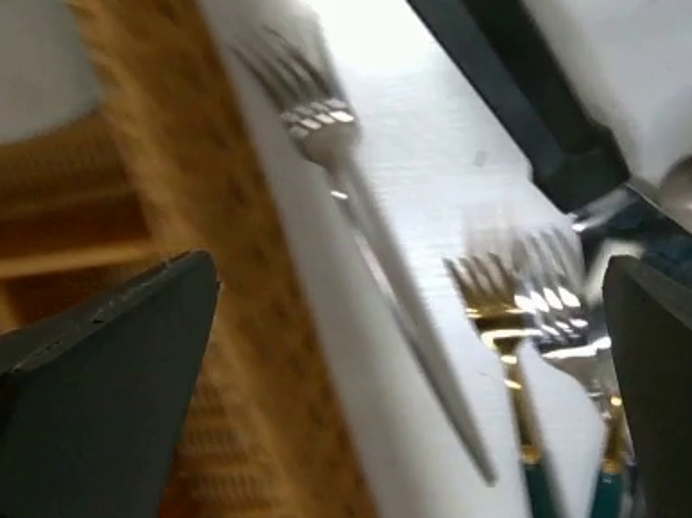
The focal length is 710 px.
**If the gold fork @ (483,276) should be pushed toward the silver fork @ (316,113), do the fingers go on its right or left side in the camera image?**
right

**Which has less clearance from the photo's bottom edge, the gold fork @ (483,276) or the silver fork @ (316,113)?**
the gold fork

**If the arms must not cross, with one working from the image's left and the other from its right, which object goes to the right arm, the gold fork @ (483,276) or the silver fork @ (316,113)?**
the gold fork

